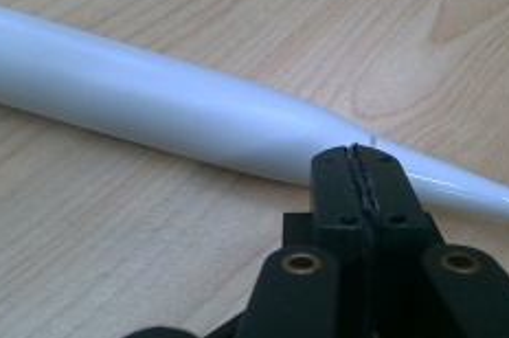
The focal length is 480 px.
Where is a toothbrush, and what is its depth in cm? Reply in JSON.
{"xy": [108, 88], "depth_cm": 12.2}
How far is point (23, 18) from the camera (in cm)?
12.6
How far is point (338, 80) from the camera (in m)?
0.156
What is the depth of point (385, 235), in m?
0.077
